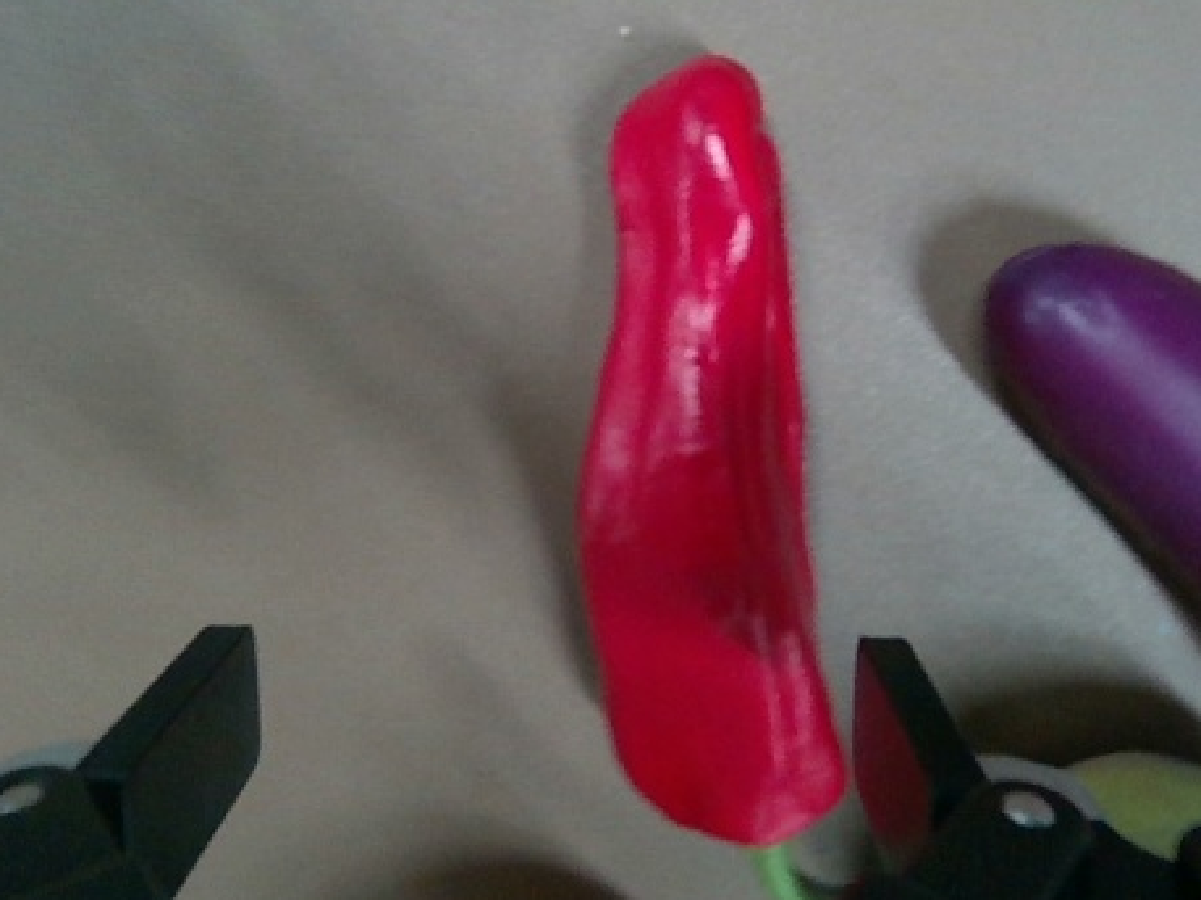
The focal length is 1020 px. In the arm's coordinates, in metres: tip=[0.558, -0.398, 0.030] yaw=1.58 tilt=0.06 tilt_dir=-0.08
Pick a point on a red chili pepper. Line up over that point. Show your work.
Red chili pepper: at (693, 502)
Spot straight below the gripper: (570, 602)
Offset right in the picture: about 0.022 m
Offset up in the picture: about 0.032 m
Picture right, in the arm's axes = (cos(yaw), sin(yaw)) = (cos(1.58), sin(1.58)) = (-0.009, 1.000)
Picture up, in the arm's axes = (-sin(yaw), cos(yaw)) = (-1.000, -0.009)
Move = offset right * picture right + offset up * picture up = 0.022 * (-0.009, 1.000) + 0.032 * (-1.000, -0.009) = (-0.032, 0.022) m
Goal = tip + move = (0.558, -0.398) + (-0.032, 0.022) = (0.526, -0.376) m
Distance to move = sqrt((-0.032)^2 + 0.022^2) = 0.039 m
Already lined up (within 0.02 m)? 0.039 >= 0.02, so no
